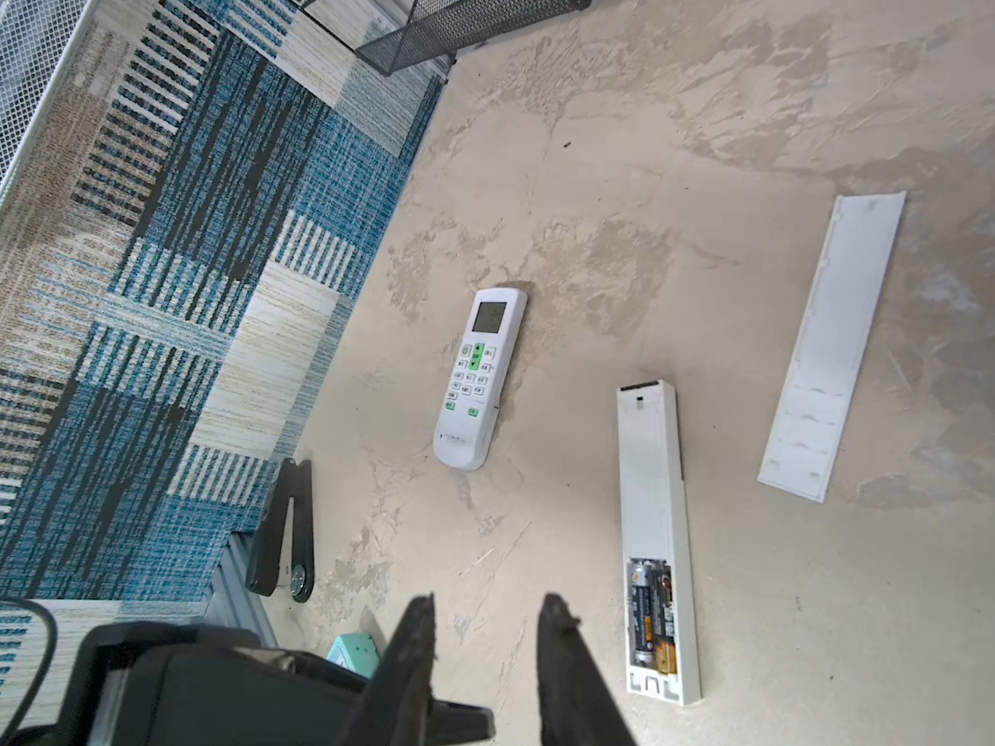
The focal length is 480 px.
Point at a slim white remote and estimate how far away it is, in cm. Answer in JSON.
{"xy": [462, 437], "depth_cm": 39.2}
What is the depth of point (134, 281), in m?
0.568
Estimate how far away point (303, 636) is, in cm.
49.5
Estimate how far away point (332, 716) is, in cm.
12.0
